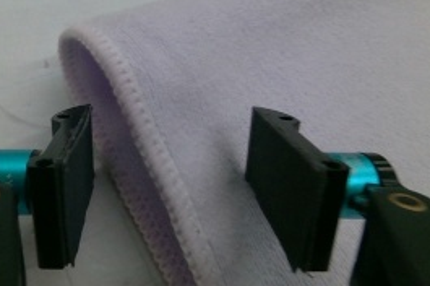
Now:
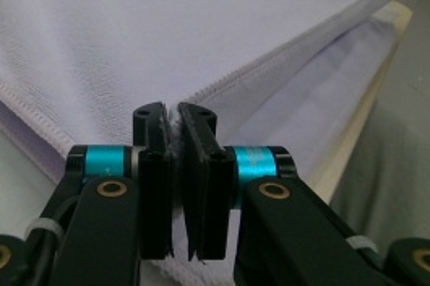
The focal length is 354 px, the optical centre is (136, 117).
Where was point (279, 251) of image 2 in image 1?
on the gripper
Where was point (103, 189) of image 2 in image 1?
on the gripper
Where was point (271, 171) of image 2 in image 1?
on the gripper
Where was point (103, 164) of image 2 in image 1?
on the gripper
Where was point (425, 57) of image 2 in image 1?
out of view
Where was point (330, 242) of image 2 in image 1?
on the gripper
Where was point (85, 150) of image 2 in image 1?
on the gripper
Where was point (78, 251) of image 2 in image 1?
on the gripper
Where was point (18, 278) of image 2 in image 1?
on the gripper
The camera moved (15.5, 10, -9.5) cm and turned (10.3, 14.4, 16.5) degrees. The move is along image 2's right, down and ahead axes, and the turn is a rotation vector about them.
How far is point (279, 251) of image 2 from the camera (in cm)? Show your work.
Same point in image 1: it moves with the camera, so can't triangulate
Estimated depth: about 5.6 cm
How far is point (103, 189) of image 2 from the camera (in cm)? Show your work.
Same point in image 1: it moves with the camera, so can't triangulate
Estimated depth: about 7.0 cm
